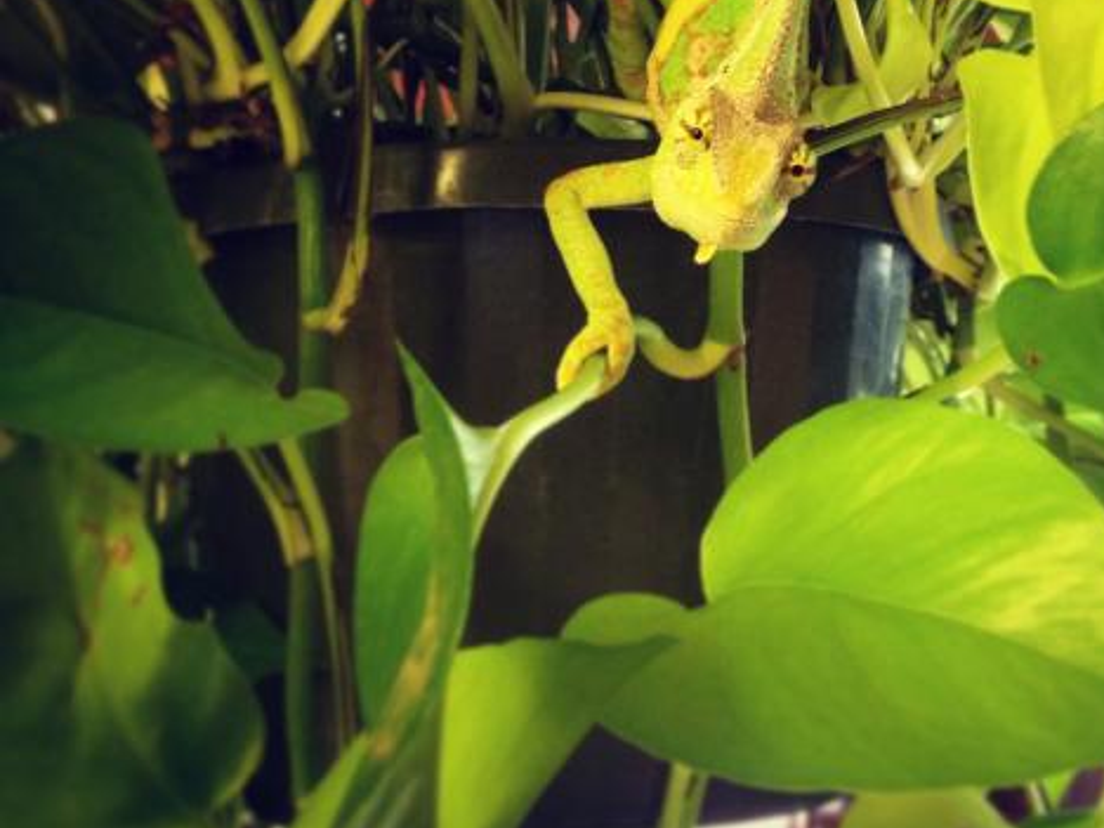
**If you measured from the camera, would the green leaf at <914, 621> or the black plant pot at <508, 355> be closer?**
Looks like the green leaf.

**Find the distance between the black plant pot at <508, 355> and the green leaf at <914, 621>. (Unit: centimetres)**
I'd say 14.2 centimetres.

